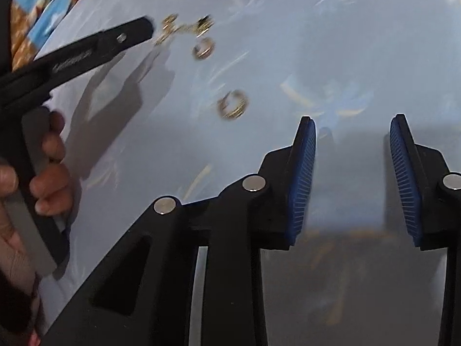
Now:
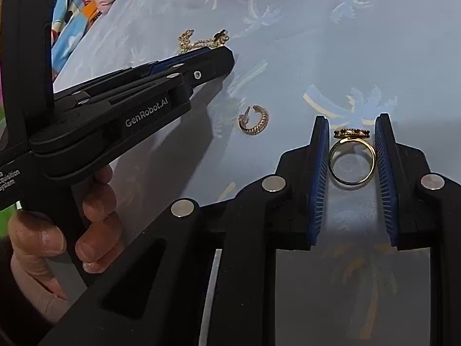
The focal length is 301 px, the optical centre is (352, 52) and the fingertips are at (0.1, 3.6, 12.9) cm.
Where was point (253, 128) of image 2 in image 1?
[231, 112]
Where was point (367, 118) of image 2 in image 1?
[343, 109]
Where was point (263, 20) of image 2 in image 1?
[247, 10]
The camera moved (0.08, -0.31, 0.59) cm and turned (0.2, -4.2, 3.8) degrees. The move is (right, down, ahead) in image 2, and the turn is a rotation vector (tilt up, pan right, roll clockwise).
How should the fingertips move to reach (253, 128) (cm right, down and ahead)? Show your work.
In image 1: (231, 112)
Lens distortion: too large to triangulate
Depth ≈ 16.0 cm
Right of the camera ≈ -5.6 cm
Down from the camera ≈ 4.3 cm
From the fingertips = (right, down, depth) - fingertips = (-5.6, 4.3, 16.0) - (0.1, 3.6, 12.9) = (-5.7, 0.7, 3.1) cm
Would closing now pinch that exact spot? no
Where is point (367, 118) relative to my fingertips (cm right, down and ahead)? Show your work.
In image 1: (343, 109)
Lens distortion: small
With the camera's turn undone = (343, 109) rotated by (-0.2, 4.2, -3.8) degrees = (369, 110)
Shift in y = 110 - 118 = -8 px, too small to triangulate
Depth ≈ 14.4 cm
Right of the camera = (x - centre x) * depth / focal length = (367 - 352) * 14.4 / 301 = 0.7 cm
Down from the camera = (y - centre y) * depth / focal length = (118 - 52) * 14.4 / 301 = 3.2 cm
From the fingertips = (right, down, depth) - fingertips = (0.7, 3.2, 14.4) - (0.1, 3.6, 12.9) = (0.6, -0.4, 1.5) cm
Would closing now pinch that exact spot? no
